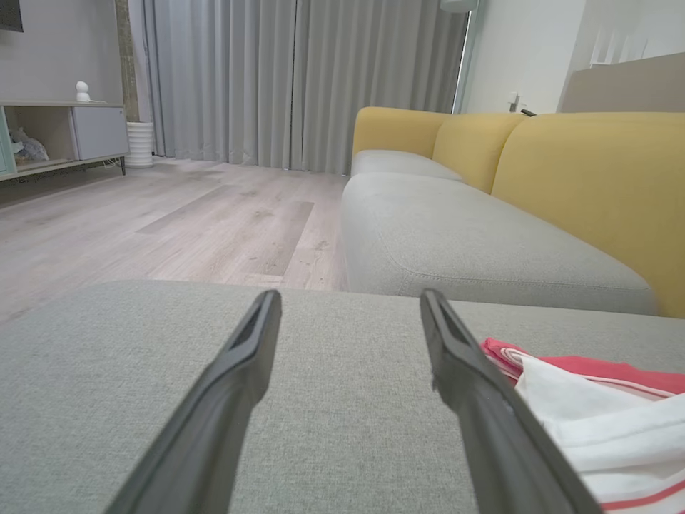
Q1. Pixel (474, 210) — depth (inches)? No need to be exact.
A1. Measured from the camera, pixel (474, 210) is 37 inches away.

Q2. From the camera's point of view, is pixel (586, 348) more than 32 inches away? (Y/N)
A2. N.

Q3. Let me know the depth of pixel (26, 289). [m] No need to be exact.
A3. From the viewpoint of this photo, pixel (26, 289) is 1.03 meters away.

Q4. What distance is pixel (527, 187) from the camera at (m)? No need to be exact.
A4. Pixel (527, 187) appears at a camera distance of 1.28 meters.

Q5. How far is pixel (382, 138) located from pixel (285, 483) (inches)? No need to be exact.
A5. Going straight from pixel (382, 138) to pixel (285, 483) covers 109 inches.

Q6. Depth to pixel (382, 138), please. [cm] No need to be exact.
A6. Relative to the camera, pixel (382, 138) sits at a depth of 272 centimeters.

